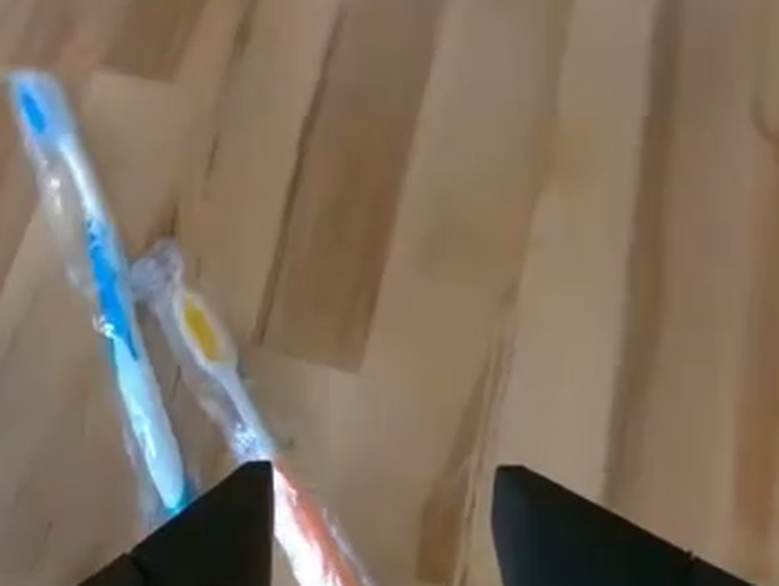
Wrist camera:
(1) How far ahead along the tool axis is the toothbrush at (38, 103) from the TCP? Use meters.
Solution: It's 0.206m.
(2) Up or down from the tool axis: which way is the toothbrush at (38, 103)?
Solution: You'd move up.
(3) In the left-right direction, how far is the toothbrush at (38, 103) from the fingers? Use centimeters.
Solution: 11.9cm to the left, more or less.
